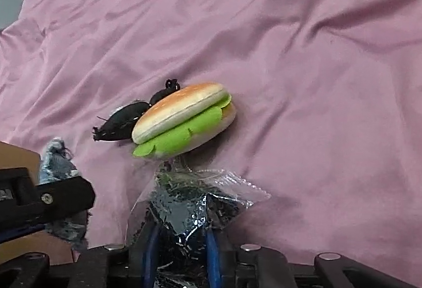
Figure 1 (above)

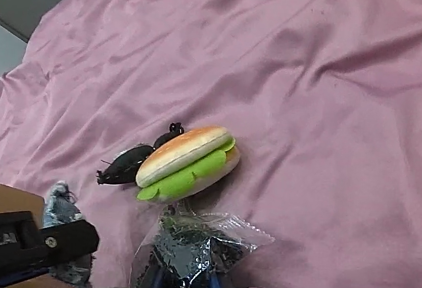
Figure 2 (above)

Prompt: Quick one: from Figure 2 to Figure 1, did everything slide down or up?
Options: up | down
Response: up

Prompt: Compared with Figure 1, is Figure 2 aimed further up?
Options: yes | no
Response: yes

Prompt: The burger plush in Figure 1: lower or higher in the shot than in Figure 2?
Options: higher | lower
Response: higher

